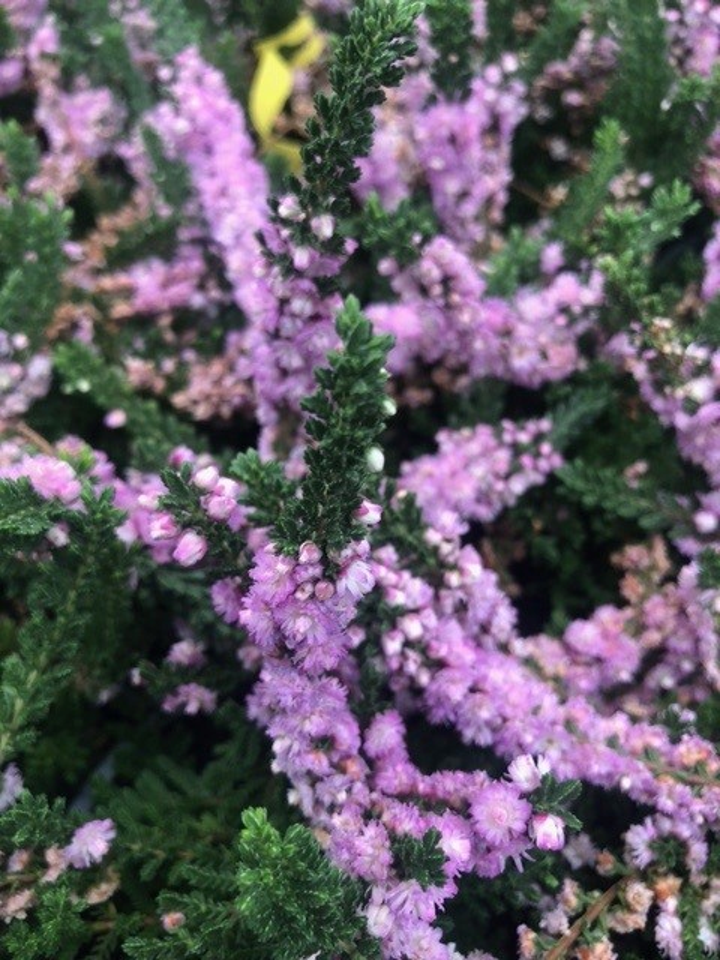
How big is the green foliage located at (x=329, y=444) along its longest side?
3.0 cm.
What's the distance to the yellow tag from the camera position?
28.8 cm.
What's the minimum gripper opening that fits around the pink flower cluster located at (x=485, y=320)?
2.1 cm.
